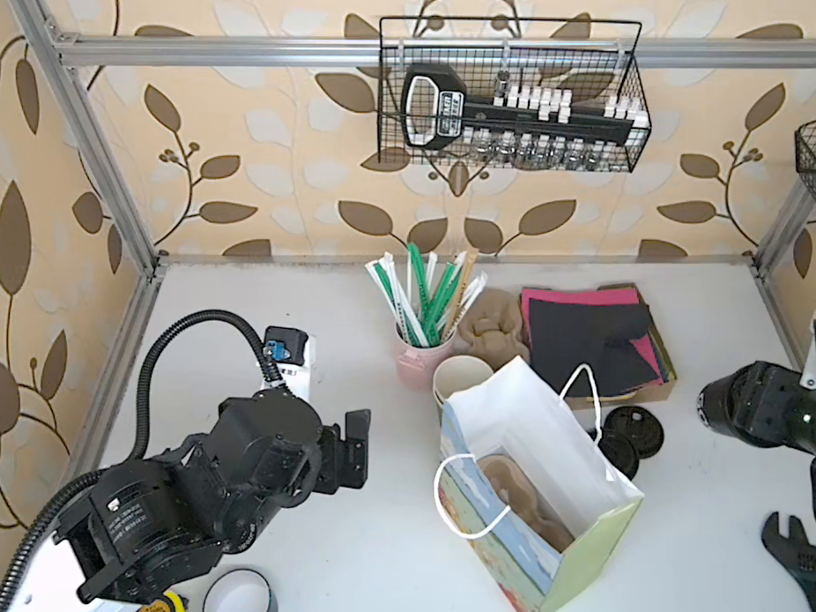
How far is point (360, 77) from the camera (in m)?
0.979
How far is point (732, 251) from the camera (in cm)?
125.3
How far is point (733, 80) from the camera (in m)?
0.973
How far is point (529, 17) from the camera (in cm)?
90.6
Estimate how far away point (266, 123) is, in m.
1.040
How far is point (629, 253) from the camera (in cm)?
125.6
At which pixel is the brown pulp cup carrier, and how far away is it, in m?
(515, 488), 0.905 m
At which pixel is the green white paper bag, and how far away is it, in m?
(543, 501), 0.876 m
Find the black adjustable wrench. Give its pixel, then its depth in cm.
(807, 562), 85.8 cm
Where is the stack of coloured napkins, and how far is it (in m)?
(582, 342), 1.019 m
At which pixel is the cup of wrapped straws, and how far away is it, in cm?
(425, 299), 99.1 cm
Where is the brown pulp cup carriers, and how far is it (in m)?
(493, 333), 1.048 m
